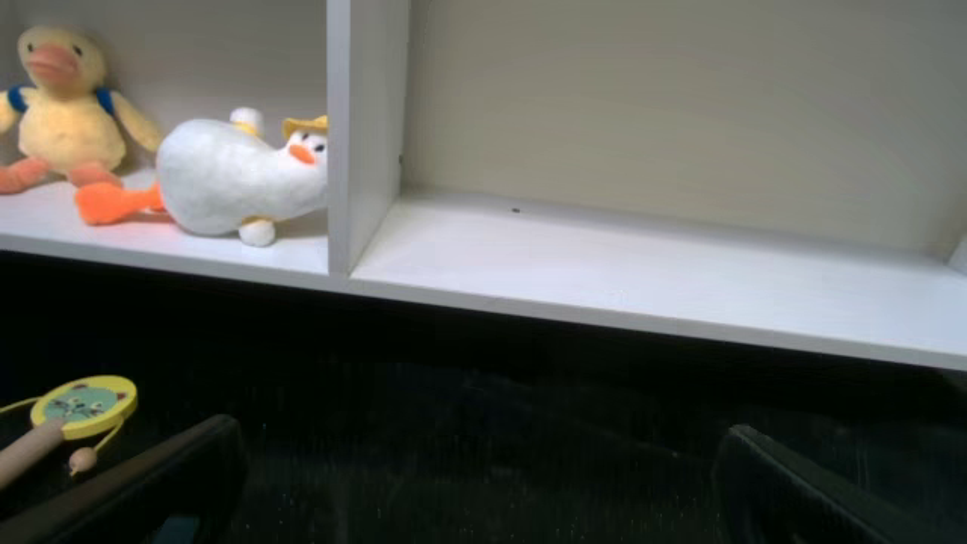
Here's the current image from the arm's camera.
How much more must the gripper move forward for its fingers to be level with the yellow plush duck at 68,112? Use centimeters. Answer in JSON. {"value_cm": 30.6}
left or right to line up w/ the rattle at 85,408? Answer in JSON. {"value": "left"}
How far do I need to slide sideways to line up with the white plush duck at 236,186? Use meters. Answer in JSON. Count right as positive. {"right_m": -0.164}
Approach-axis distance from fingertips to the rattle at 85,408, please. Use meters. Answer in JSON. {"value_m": 0.153}
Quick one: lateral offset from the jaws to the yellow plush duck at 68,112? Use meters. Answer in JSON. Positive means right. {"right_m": -0.317}
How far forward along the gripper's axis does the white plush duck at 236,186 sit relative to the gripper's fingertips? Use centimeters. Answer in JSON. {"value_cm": 23.4}
